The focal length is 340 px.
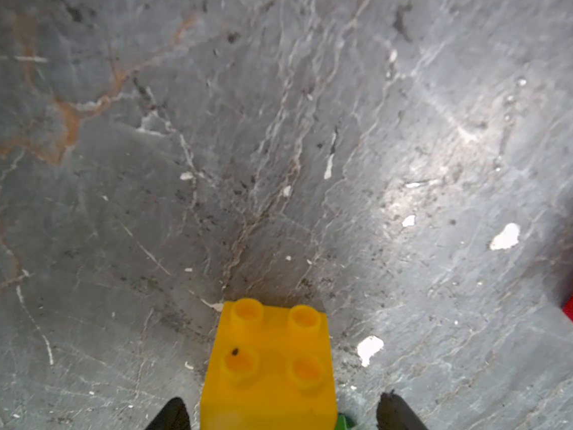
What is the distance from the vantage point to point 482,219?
8.8 cm

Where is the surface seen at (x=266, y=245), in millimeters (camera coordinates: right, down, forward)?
(-6, 8, 93)

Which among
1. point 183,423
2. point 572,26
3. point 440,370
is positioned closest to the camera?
point 572,26

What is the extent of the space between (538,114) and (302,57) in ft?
0.18

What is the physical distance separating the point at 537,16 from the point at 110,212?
105 millimetres

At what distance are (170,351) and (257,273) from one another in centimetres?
4.3

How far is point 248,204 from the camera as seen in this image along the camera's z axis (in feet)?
0.29

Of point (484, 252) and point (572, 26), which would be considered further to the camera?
point (484, 252)

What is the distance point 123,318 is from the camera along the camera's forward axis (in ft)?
0.34

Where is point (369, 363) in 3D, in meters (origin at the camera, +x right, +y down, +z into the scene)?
(0.028, 0.047, 0.112)

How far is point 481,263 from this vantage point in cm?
9.4

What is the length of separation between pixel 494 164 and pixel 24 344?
0.15m

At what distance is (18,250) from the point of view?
9.5 cm

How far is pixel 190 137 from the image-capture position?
80 millimetres

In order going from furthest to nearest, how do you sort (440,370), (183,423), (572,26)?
(440,370)
(183,423)
(572,26)

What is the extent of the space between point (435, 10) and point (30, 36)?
83 mm

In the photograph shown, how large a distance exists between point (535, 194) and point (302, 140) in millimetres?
60

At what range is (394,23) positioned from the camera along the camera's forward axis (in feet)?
0.23

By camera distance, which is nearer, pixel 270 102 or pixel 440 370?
pixel 270 102

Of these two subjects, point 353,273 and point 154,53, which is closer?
point 154,53

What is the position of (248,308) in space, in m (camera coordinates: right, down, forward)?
(-0.011, 0.024, 0.092)

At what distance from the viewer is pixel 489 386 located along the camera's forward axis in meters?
0.12

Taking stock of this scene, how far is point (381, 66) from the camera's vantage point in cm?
7.3
